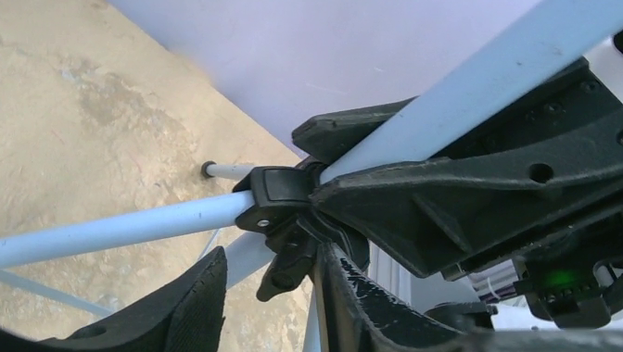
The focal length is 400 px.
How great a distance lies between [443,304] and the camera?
43.2 cm

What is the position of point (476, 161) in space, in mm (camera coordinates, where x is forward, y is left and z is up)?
(143, -58, 5)

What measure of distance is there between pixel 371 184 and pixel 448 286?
1.649ft

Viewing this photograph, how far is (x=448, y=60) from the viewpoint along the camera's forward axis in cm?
52.9

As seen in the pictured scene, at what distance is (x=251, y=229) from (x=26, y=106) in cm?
33.4

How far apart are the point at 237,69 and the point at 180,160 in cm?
19.7

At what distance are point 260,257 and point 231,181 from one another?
12.61 inches

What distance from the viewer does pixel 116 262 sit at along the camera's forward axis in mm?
343

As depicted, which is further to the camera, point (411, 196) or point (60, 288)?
point (60, 288)

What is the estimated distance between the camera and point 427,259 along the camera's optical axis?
6.88 inches

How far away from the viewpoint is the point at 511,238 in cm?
17.3

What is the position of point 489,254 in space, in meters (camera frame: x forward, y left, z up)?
(0.176, -0.078, -0.034)

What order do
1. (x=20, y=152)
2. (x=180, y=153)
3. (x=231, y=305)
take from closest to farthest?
(x=20, y=152) → (x=231, y=305) → (x=180, y=153)

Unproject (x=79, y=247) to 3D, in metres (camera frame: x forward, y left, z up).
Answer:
(0.148, 0.089, -0.027)

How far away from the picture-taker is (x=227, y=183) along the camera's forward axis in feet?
1.597

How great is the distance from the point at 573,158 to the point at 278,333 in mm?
351

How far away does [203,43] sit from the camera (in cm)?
57.0

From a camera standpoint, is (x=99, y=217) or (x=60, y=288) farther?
(x=99, y=217)

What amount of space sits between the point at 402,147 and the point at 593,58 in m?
0.107

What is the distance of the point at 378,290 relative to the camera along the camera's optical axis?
97 millimetres

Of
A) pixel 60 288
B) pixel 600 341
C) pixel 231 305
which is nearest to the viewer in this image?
pixel 600 341

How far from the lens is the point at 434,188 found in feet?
0.469

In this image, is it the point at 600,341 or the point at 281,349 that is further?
the point at 281,349
